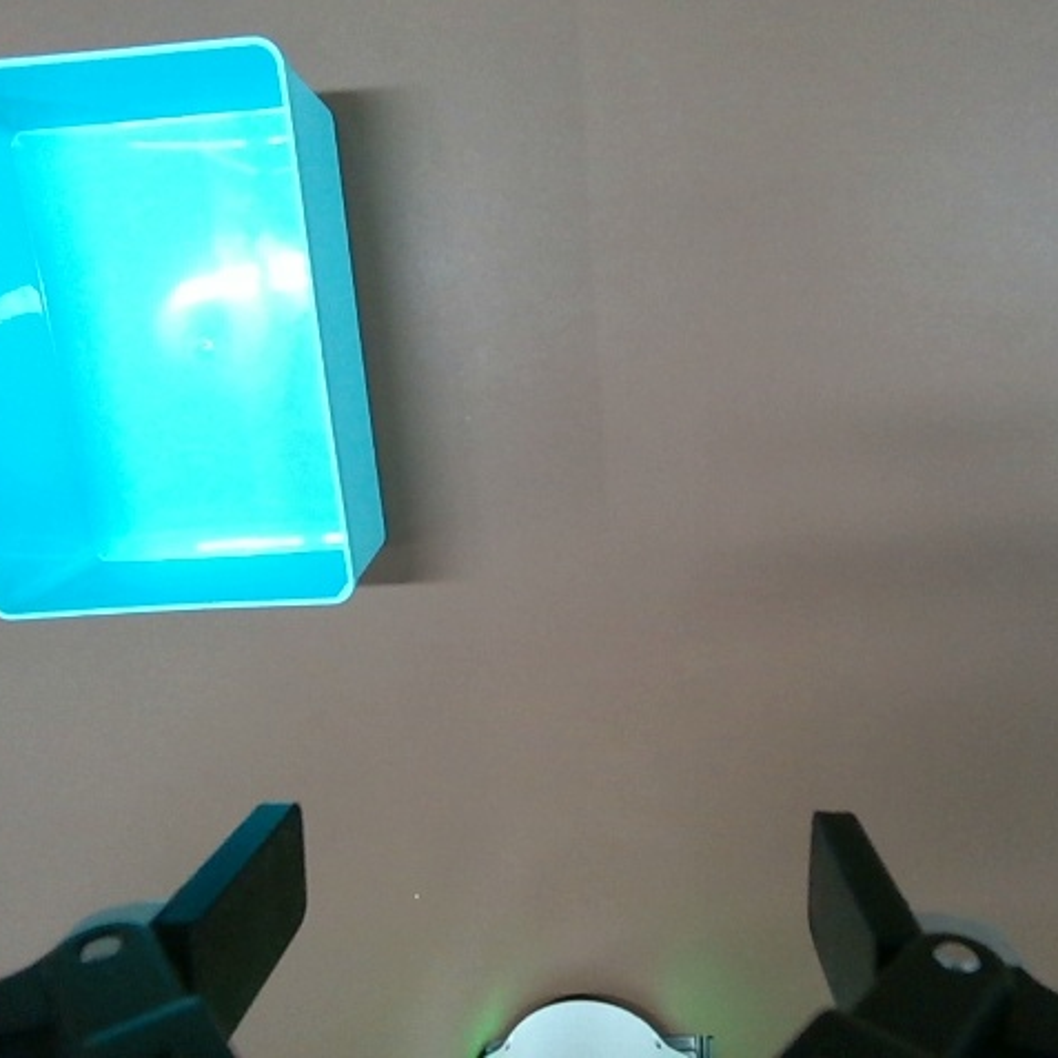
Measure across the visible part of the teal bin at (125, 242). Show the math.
Actual size: about 32.4 cm
Opposite edges: (98, 54), (168, 608)
Size in the image = sqrt((168 - 98)^2 + (608 - 54)^2) = 558 px
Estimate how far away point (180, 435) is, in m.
0.62
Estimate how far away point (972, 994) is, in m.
0.10
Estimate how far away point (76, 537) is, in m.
0.62
